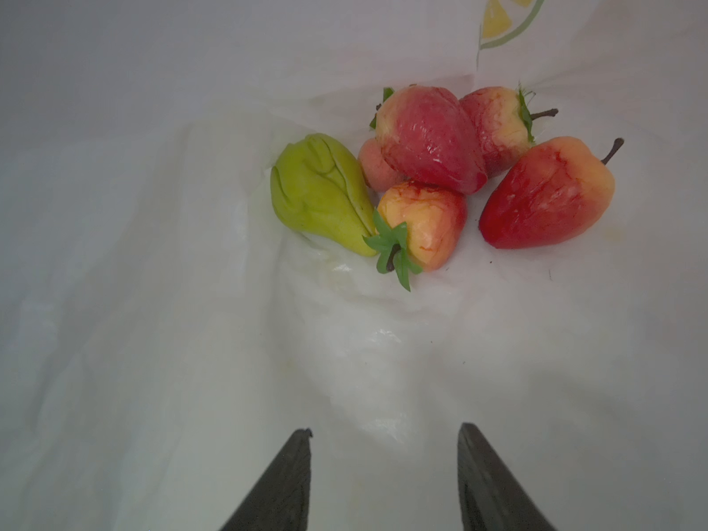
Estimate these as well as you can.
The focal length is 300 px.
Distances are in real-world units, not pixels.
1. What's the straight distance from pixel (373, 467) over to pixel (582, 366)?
12.4 centimeters
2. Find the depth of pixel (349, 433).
16.8 centimeters
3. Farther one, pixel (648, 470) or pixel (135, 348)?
pixel (135, 348)
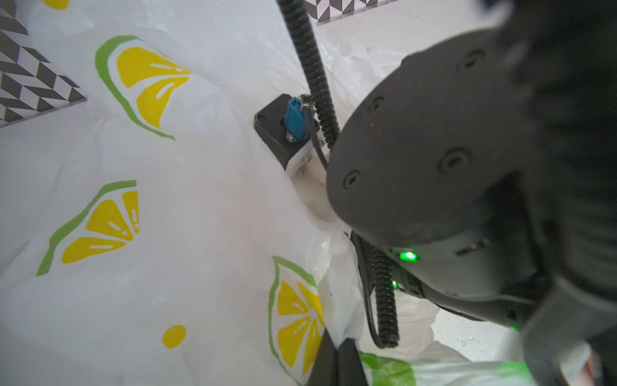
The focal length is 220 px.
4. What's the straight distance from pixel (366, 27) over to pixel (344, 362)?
49.4 centimeters
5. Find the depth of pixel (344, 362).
6.8 centimeters
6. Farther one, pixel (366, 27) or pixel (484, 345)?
pixel (366, 27)
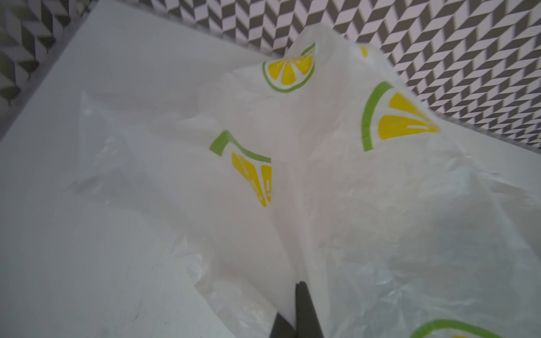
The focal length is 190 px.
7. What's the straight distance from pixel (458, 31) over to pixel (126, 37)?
55.1 centimeters
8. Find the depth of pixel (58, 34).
28.4 centimeters
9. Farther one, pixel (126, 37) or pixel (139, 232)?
pixel (126, 37)
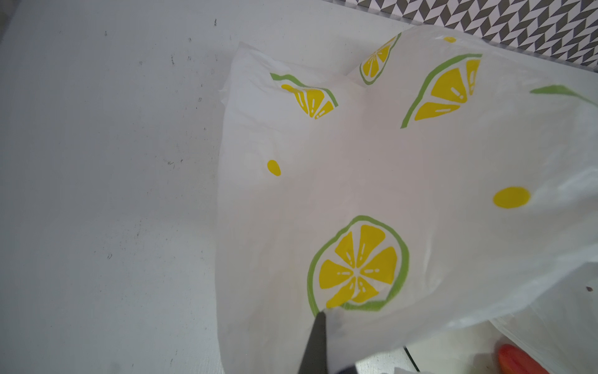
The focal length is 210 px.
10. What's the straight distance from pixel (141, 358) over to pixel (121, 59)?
37.0 centimeters
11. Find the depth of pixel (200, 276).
25.8 centimeters
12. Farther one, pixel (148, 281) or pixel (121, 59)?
pixel (121, 59)
